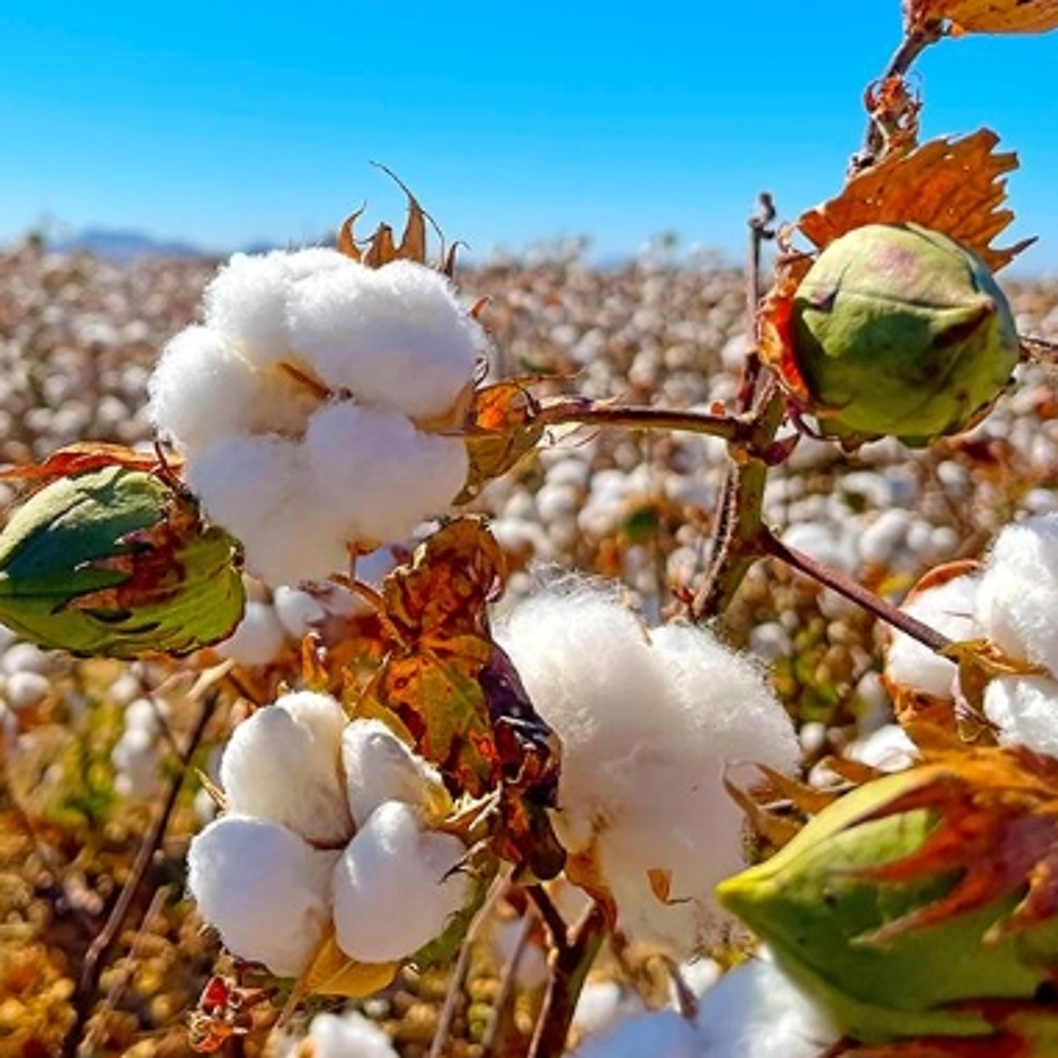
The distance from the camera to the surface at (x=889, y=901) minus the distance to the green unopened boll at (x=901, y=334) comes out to -2.1 in.
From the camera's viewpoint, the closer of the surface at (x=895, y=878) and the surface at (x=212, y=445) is the surface at (x=895, y=878).
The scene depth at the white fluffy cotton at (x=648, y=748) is 11.1 in.
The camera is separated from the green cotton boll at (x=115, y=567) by 11.6 in.
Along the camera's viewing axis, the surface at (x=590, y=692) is 11.3 in out.
